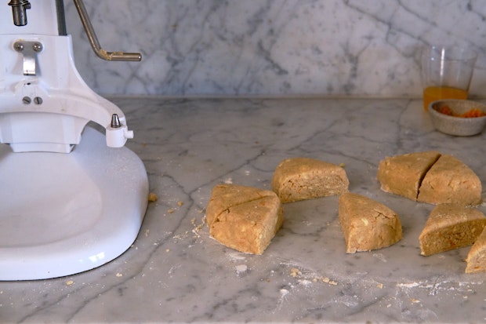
The z-distance from the camera to the scone dough wedge at x=308, y=180 is 123 cm.
The z-distance from the camera to the spot at pixel x=208, y=258 is 113 cm.
The z-distance from the camera to the spot at pixel x=113, y=44 is 155 cm.
The z-distance from the camera to the spot at pixel x=313, y=20 is 153 cm.
The z-distance from the camera to the spot at pixel x=172, y=194 is 125 cm.
Going straight from the spot at pixel x=172, y=194 to the scone dough wedge at x=308, y=180 covers 17 cm.
